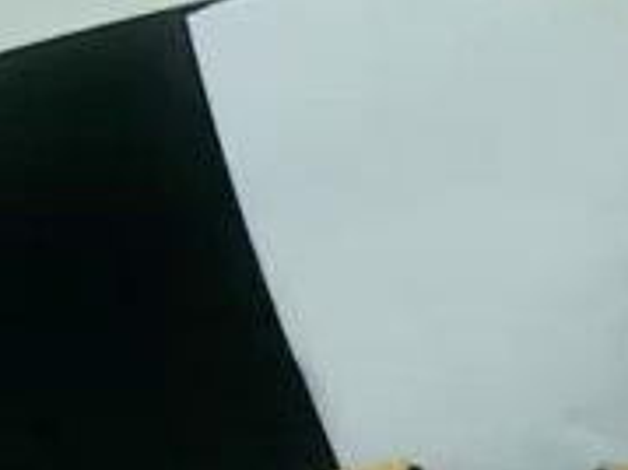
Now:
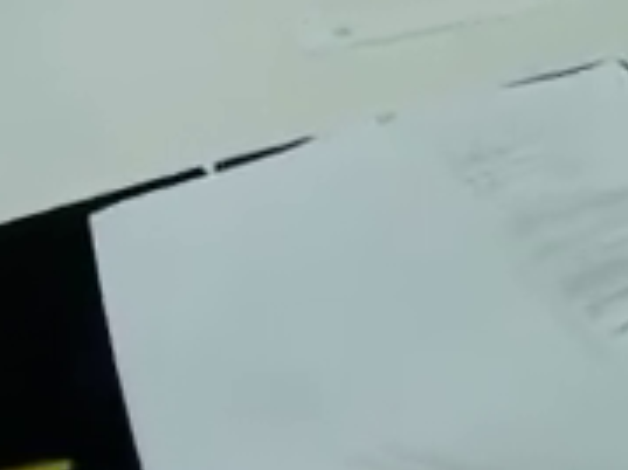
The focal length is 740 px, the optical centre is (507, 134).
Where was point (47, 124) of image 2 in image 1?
out of view
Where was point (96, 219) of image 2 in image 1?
[195, 18]
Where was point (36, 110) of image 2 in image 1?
out of view
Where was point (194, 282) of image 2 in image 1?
[324, 57]
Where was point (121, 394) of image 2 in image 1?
[221, 165]
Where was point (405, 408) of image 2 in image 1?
out of view
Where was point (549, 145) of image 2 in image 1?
out of view
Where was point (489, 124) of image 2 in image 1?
out of view
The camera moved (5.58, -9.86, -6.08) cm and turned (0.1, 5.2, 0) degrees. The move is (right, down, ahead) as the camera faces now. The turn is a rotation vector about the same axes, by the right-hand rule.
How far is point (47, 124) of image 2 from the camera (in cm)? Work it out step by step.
Same point in image 1: out of view, so can't triangulate
Estimated depth ≈ 43.8 cm
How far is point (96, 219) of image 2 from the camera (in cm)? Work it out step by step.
Same point in image 1: (195, 18)
Lens distortion: too large to triangulate
Estimated depth ≈ 35.7 cm
